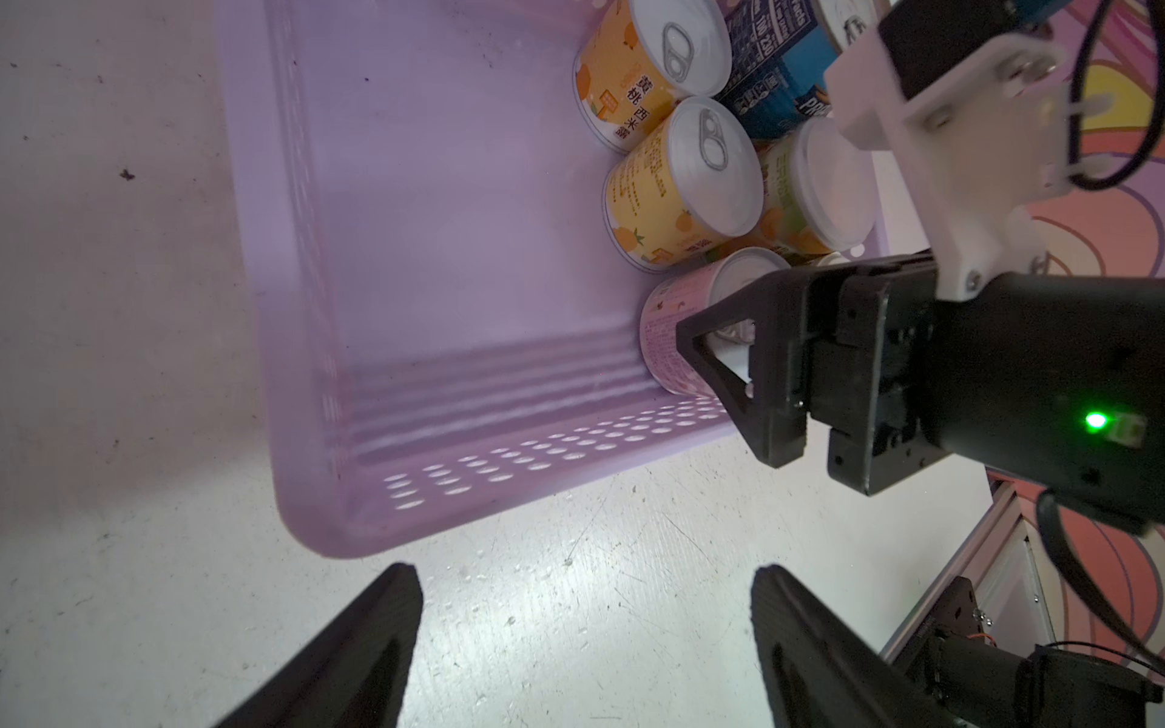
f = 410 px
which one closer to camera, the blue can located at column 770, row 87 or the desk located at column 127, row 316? the desk
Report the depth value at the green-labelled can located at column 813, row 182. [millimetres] ~231 millimetres
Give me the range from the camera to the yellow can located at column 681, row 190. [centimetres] ~21.2 centimetres
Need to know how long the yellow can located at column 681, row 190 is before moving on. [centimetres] ~9.4 centimetres
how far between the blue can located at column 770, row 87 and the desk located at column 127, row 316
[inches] ~12.6 inches
